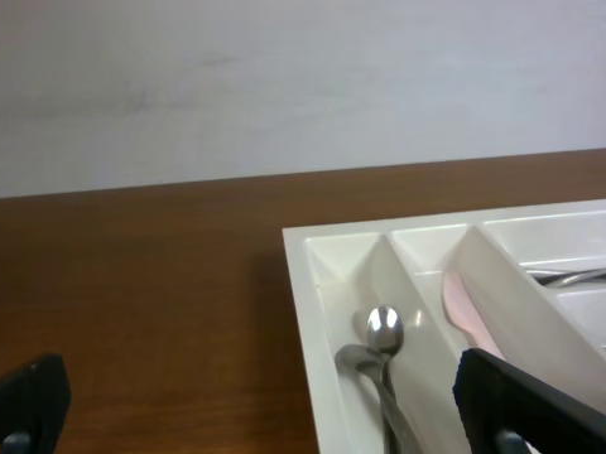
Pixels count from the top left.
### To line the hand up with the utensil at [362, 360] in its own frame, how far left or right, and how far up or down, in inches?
2.8 right; 5.8 down

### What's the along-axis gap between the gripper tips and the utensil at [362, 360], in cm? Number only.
15.8

